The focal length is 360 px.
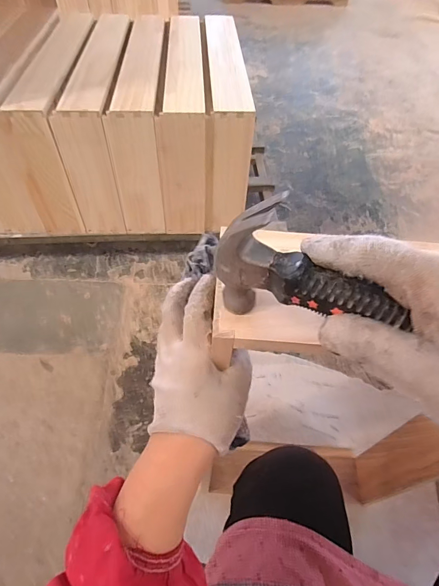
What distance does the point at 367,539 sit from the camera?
29.98 inches

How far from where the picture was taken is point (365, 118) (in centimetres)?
215.3

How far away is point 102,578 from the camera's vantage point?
0.736 ft

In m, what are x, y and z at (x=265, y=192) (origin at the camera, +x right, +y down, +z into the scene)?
(0.175, -0.381, 1.363)

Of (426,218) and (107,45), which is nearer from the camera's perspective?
(107,45)

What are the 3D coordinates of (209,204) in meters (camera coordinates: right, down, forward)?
(-0.030, -0.257, 1.052)

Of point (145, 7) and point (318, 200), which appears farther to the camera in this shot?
point (145, 7)

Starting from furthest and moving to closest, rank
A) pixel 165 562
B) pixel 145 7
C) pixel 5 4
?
pixel 145 7, pixel 5 4, pixel 165 562

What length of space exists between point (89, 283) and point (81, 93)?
1.803 ft

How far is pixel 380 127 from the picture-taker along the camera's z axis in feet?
6.94

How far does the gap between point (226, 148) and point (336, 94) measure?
6.101ft

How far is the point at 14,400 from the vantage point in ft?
3.01

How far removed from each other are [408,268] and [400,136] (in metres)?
2.32

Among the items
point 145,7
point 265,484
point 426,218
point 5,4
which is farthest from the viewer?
point 145,7

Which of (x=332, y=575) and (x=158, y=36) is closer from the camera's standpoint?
(x=332, y=575)

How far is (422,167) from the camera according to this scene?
6.078ft

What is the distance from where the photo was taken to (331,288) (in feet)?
0.65

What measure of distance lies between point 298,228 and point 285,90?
4.678 feet

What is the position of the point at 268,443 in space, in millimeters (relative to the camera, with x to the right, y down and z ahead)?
(116, 355, 853)

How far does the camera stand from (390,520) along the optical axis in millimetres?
824

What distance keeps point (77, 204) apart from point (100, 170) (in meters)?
0.15

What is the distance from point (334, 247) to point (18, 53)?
45.07 inches

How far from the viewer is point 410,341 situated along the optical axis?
17.0 centimetres
